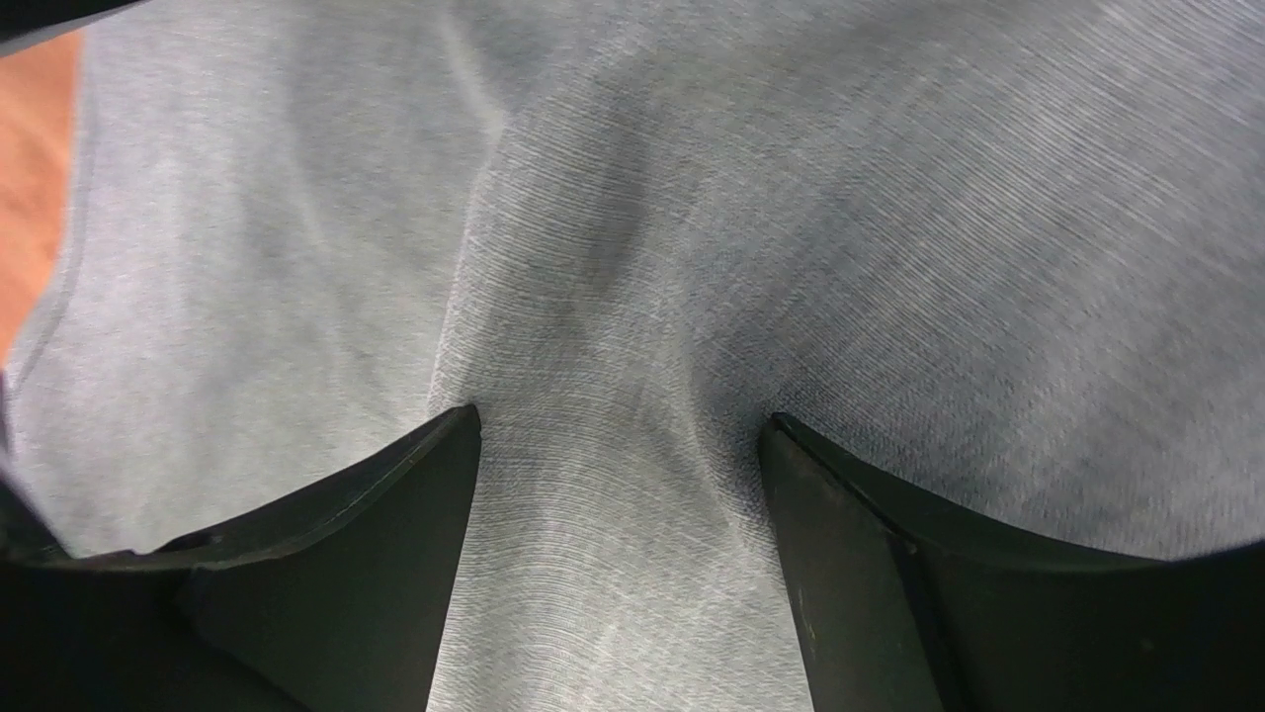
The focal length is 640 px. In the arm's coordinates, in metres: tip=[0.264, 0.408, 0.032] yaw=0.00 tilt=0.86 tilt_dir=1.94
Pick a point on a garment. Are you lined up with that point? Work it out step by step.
Garment: pixel (638, 221)
Where the gripper would land if lowered straight down: (646, 415)
Offset right in the image ≈ 0.000 m
Offset up in the image ≈ 0.048 m
Image right, in the arm's axes = (cos(yaw), sin(yaw)) = (cos(0.00), sin(0.00)) = (1.000, 0.000)
Image up, in the arm's axes = (-sin(yaw), cos(yaw)) = (0.000, 1.000)
Move = offset right · image right + offset up · image up = 0.000 · (1.000, 0.000) + 0.048 · (0.000, 1.000) = (0.000, 0.048) m
Target = tip + move = (0.264, 0.408) + (0.000, 0.048) = (0.264, 0.456) m
Distance to move = √(0.000² + 0.048²) = 0.048 m
Lined up (within 0.02 m)? 0.048 ≥ 0.02, so no
